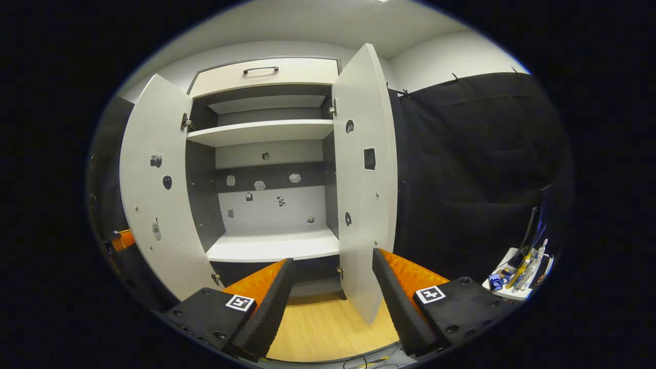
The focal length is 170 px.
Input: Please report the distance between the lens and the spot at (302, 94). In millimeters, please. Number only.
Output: 497
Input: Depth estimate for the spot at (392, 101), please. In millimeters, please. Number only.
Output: 1089
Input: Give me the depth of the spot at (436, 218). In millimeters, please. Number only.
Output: 1029
